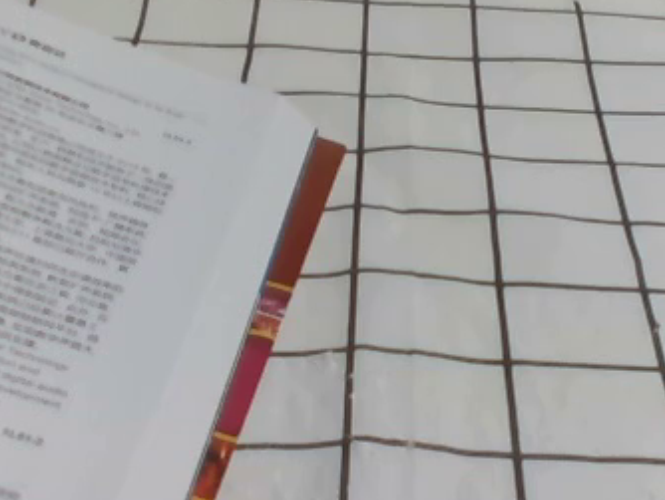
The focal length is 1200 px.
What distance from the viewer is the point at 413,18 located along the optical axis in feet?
1.810

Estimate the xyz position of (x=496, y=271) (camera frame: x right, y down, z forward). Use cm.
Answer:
(5.5, 0.7, 40.0)

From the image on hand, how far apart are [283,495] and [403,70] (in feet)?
0.800

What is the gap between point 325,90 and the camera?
496 millimetres

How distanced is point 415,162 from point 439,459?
0.155 metres

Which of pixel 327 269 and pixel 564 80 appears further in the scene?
pixel 564 80

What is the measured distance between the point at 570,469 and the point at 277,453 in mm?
81

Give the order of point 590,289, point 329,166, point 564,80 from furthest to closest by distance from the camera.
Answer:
point 564,80 → point 329,166 → point 590,289

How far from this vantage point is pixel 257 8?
553 millimetres

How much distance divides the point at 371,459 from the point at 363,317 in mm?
61

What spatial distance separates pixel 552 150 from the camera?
46.4 cm

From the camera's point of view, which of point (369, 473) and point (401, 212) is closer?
point (369, 473)

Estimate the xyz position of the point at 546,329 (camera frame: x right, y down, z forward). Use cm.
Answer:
(6.7, 2.5, 37.6)

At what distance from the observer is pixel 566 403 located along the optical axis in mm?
348

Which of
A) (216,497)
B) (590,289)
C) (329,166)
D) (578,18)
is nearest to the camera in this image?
(216,497)

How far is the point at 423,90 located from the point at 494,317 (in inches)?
5.85

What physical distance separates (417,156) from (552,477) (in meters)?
0.168

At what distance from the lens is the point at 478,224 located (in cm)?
42.3

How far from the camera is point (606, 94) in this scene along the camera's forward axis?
0.502 metres

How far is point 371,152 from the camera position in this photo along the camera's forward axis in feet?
1.502

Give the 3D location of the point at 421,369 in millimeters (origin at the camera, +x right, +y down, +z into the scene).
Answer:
(26, 36, 358)

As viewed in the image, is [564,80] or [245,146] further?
[564,80]

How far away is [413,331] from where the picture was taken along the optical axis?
0.373 m
